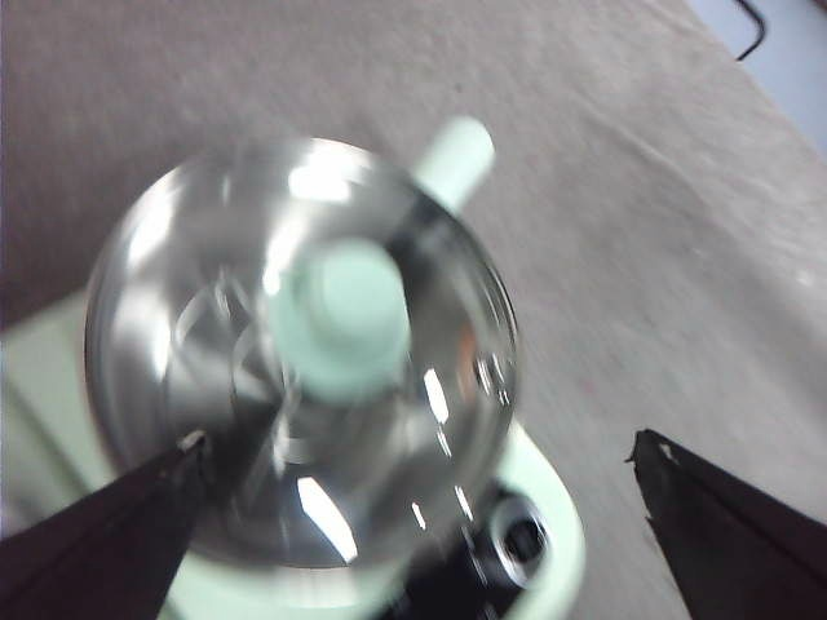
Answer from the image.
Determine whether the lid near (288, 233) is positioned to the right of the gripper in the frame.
no
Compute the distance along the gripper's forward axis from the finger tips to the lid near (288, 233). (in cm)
12.4 cm
